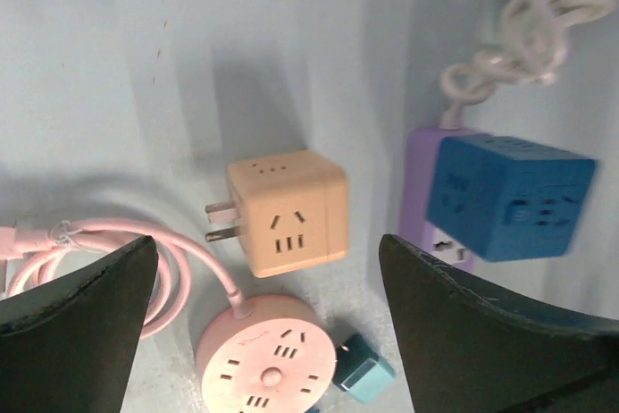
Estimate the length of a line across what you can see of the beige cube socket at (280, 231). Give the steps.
True size: about 6.7 cm
Endpoints: (268, 157), (287, 272)
Size in the image = sqrt((287 - 268)^2 + (272 - 157)^2) = 117 px
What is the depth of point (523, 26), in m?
0.239
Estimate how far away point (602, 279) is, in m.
0.396
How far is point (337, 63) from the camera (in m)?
0.241
